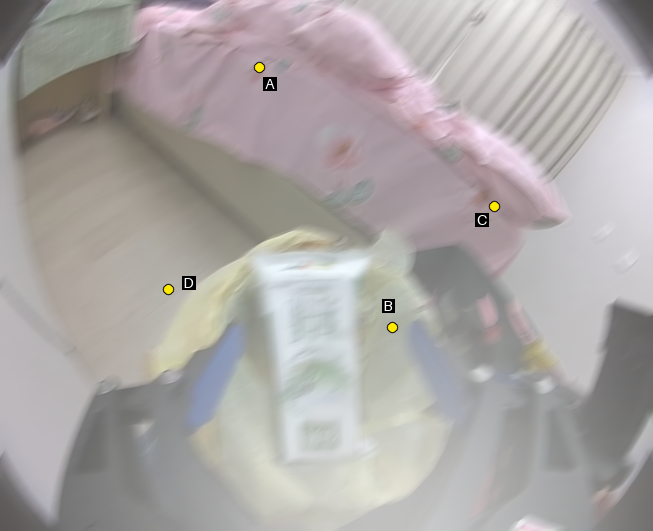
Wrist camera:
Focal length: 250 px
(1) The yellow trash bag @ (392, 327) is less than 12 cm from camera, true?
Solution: No
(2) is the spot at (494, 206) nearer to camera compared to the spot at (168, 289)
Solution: Yes
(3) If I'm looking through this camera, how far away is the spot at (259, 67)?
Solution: Roughly 47.7 cm
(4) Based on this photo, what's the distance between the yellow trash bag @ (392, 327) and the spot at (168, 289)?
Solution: Roughly 63.4 cm
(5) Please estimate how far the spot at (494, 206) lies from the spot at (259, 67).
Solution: Roughly 64.0 cm
